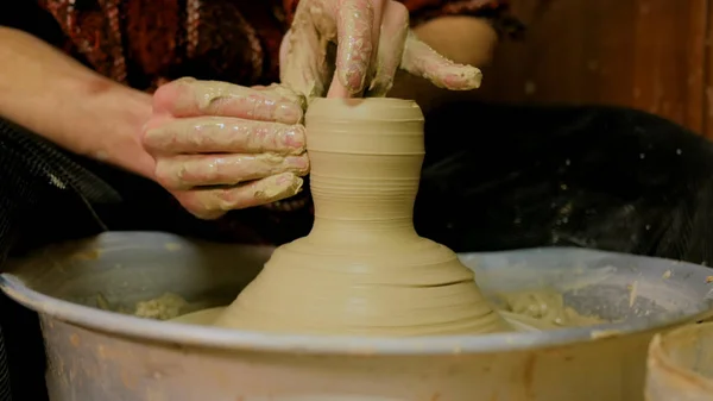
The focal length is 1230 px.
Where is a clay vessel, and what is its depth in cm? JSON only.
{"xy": [364, 239], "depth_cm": 90.7}
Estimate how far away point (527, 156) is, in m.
1.35
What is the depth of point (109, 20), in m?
1.20
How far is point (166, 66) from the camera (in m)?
1.23
